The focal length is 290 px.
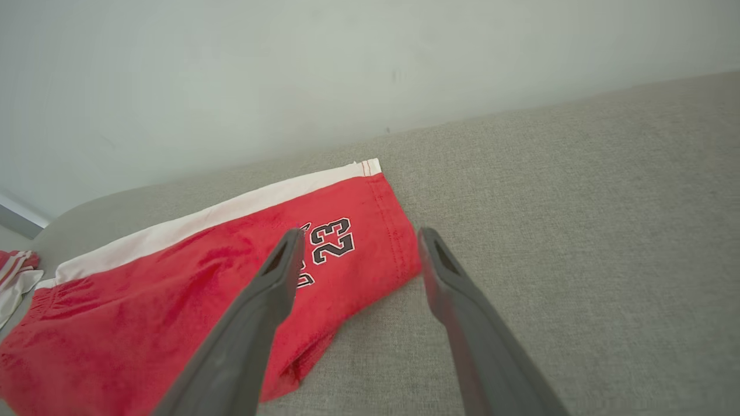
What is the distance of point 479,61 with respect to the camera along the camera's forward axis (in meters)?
0.36

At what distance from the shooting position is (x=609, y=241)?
167 mm

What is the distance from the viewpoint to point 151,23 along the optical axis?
1.152 feet

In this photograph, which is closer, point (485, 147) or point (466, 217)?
point (466, 217)

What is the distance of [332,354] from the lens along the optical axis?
0.17 metres

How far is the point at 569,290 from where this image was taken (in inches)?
6.18

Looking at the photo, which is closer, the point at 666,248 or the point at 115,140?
the point at 666,248

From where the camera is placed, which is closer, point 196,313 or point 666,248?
point 666,248

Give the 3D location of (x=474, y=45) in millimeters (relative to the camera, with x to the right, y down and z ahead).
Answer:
(128, -199, 344)

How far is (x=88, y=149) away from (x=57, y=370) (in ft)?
1.89

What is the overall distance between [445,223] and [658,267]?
0.12 meters

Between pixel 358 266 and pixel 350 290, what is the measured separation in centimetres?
1.6

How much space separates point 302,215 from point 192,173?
463 mm

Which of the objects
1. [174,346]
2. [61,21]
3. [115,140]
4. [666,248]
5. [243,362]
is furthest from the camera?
[115,140]

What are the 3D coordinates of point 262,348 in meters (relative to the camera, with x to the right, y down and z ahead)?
(-0.026, 0.035, 0.070)

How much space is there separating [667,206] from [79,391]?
37.8 centimetres

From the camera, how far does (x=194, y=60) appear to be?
0.39 meters

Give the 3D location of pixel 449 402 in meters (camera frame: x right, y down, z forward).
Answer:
(0.039, 0.096, 0.140)

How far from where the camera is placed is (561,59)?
0.35 metres

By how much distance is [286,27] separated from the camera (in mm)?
345

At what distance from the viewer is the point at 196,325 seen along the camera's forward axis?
0.632 ft

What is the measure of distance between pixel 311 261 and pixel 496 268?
0.12 meters

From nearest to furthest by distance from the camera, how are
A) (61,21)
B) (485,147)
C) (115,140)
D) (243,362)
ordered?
(243,362) → (485,147) → (61,21) → (115,140)
